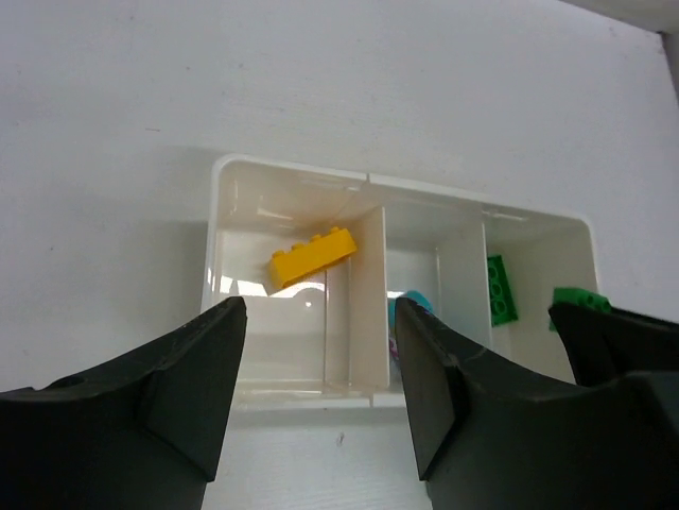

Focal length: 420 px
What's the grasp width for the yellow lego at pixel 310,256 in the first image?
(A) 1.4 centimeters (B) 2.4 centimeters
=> (B)
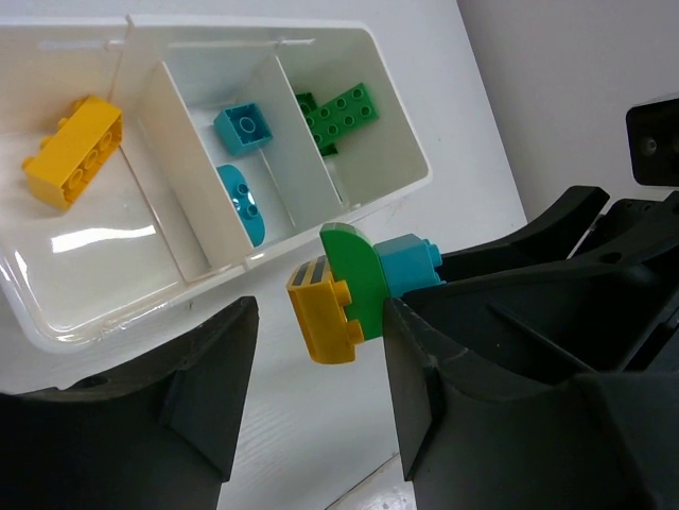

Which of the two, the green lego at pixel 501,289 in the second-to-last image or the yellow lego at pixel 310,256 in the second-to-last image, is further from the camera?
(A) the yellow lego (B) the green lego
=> (B)
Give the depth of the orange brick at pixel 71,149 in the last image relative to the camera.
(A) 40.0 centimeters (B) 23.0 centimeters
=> (B)
